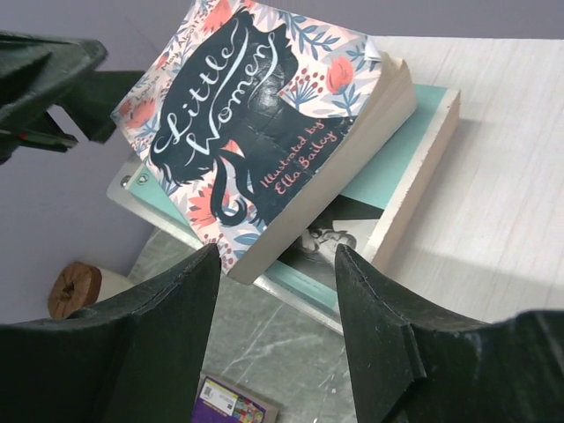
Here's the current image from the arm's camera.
(1) How much distance separates the camera from point (341, 278)?
Solution: 0.131 meters
(2) Give the depth of point (345, 35) relative to the camera.
Solution: 0.166 meters
(3) From the camera's point of view, is point (227, 278) more than 2 meters away?
Solution: no
(4) Point (19, 337) and point (31, 137): which one is nearer to the camera?
Solution: point (19, 337)
(5) Point (478, 167) closer than 0.1 meters to the lens?
Solution: no
(6) Measure how far point (19, 337) and point (31, 137) are from each other.
Solution: 0.275 meters
